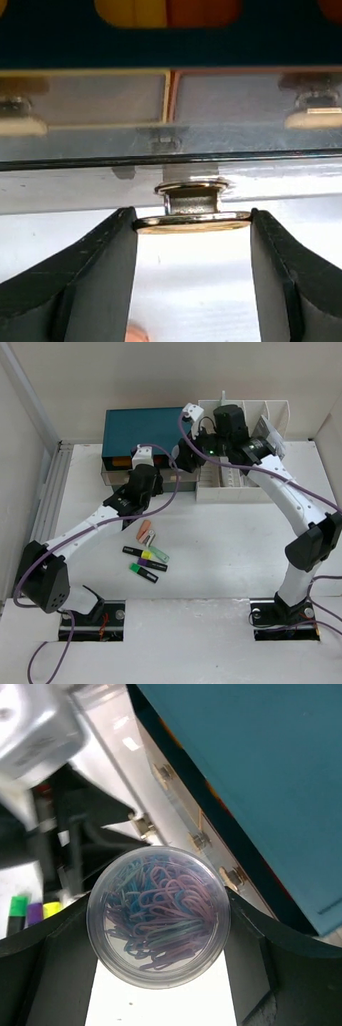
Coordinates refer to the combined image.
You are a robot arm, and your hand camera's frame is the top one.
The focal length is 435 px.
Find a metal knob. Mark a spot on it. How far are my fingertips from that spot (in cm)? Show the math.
Where the fingertips would meet: pixel (191, 218), depth ≈ 14.9 cm
Metal knob: pixel (191, 200), depth ≈ 13.9 cm
Ahead = object depth - fingertip depth = 13.9 - 14.9 = -1.0 cm
Right of the fingertips ≈ 0.0 cm
Down from the fingertips ≈ -0.7 cm
Total distance = √(ahead² + right² + down²) = √((-1.0)² + 0.0² + (-0.7)²) = 1.2 cm
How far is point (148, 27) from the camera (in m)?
0.199
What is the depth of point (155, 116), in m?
0.252
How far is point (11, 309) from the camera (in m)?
0.067
